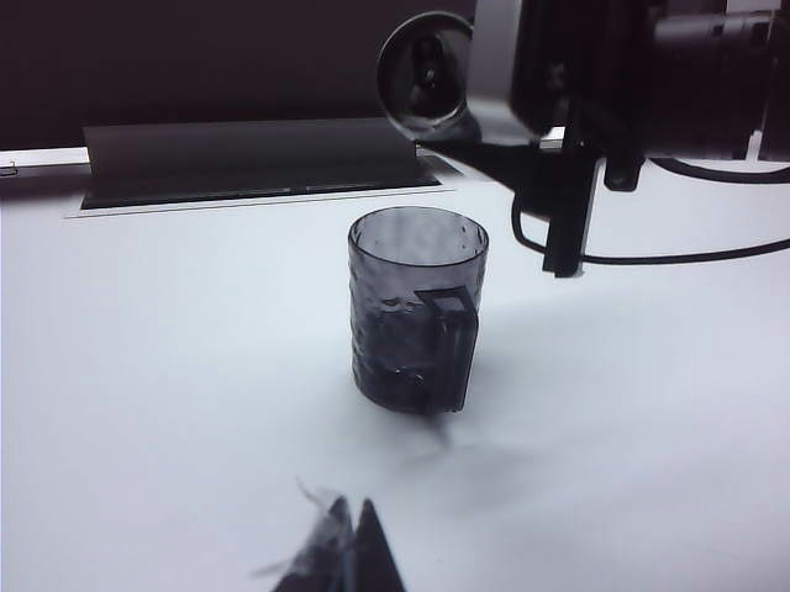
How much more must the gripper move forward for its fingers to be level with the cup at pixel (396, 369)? 7.2 in
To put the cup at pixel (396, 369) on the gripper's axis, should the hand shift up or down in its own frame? down
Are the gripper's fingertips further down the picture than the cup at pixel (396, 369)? yes
